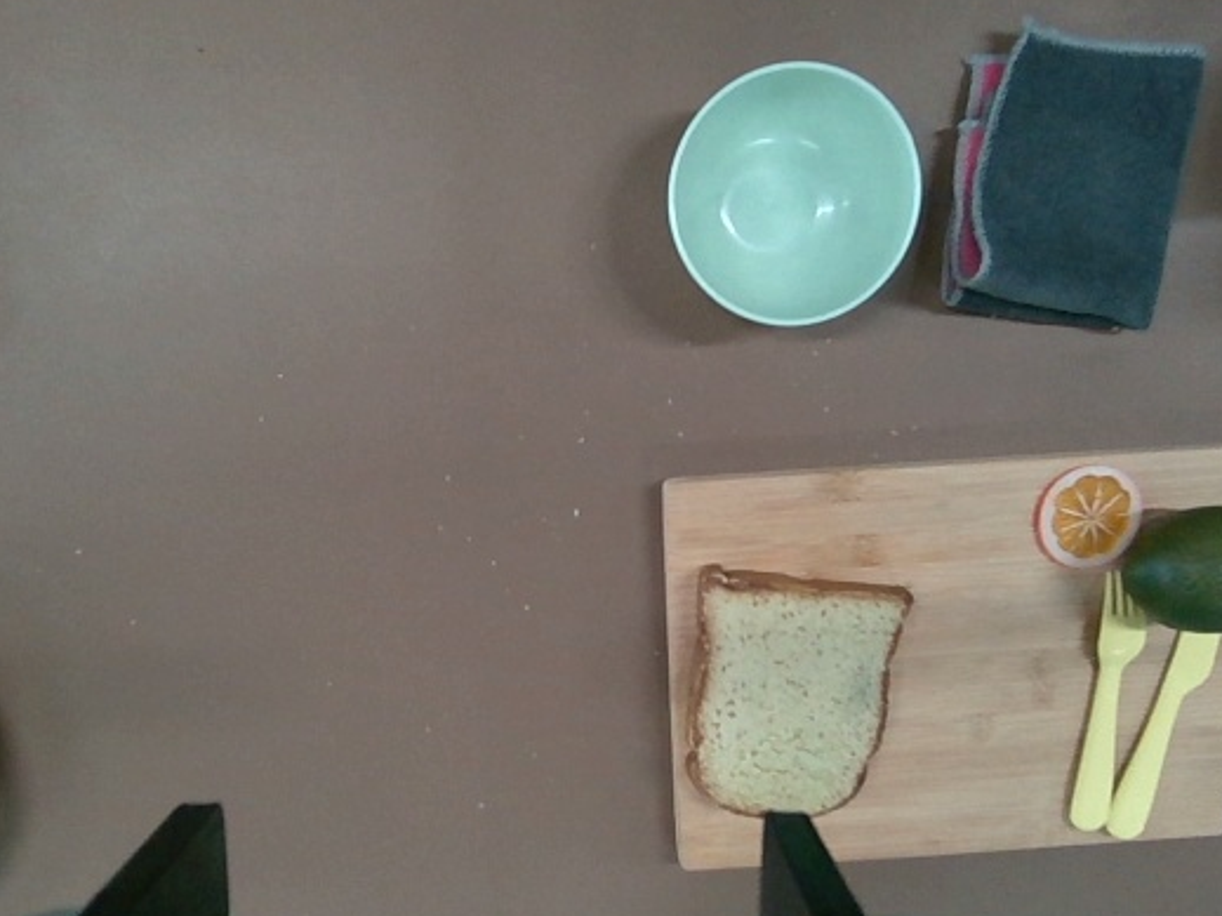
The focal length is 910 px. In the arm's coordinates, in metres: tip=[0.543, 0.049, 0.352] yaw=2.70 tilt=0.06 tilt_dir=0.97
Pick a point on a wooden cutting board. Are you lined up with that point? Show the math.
Wooden cutting board: at (992, 667)
Spot straight below the gripper: (541, 497)
Gap right in the image ≈ 0.257 m
Gap up in the image ≈ -0.101 m
Image right, in the arm's axes = (cos(yaw), sin(yaw)) = (cos(2.70), sin(2.70)) = (-0.904, 0.427)
Image up, in the arm's axes = (-sin(yaw), cos(yaw)) = (-0.427, -0.904)
Move = gap right × image right + gap up × image up = 0.257 × (-0.904, 0.427) + (-0.101) × (-0.427, -0.904) = (-0.189, 0.201) m
New position = tip + move = (0.543, 0.049) + (-0.189, 0.201) = (0.354, 0.250) m
Length of the move = √((-0.189)² + 0.201²) = 0.276 m
Lined up (within 0.02 m)? 0.276 ≥ 0.02, so no
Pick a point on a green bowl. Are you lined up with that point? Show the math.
Green bowl: at (794, 168)
Spot straight below the gripper: (541, 497)
Gap right in the image ≈ 0.131 m
Gap up in the image ≈ 0.172 m
Image right, in the arm's axes = (cos(yaw), sin(yaw)) = (cos(2.70), sin(2.70)) = (-0.904, 0.427)
Image up, in the arm's axes = (-sin(yaw), cos(yaw)) = (-0.427, -0.904)
Move = gap right × image right + gap up × image up = 0.131 × (-0.904, 0.427) + 0.172 × (-0.427, -0.904) = (-0.192, -0.100) m
New position = tip + move = (0.543, 0.049) + (-0.192, -0.100) = (0.351, -0.051) m
Length of the move = √((-0.192)² + (-0.100)²) = 0.216 m
Lined up (within 0.02 m)? 0.216 ≥ 0.02, so no
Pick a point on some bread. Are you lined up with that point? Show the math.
Bread: at (794, 651)
Spot straight below the gripper: (541, 497)
Gap right in the image ≈ 0.137 m
Gap up in the image ≈ -0.082 m
Image right, in the arm's axes = (cos(yaw), sin(yaw)) = (cos(2.70), sin(2.70)) = (-0.904, 0.427)
Image up, in the arm's axes = (-sin(yaw), cos(yaw)) = (-0.427, -0.904)
Move = gap right × image right + gap up × image up = 0.137 × (-0.904, 0.427) + (-0.082) × (-0.427, -0.904) = (-0.089, 0.133) m
New position = tip + move = (0.543, 0.049) + (-0.089, 0.133) = (0.454, 0.182) m
Length of the move = √((-0.089)² + 0.133²) = 0.160 m
Lined up (within 0.02 m)? 0.160 ≥ 0.02, so no
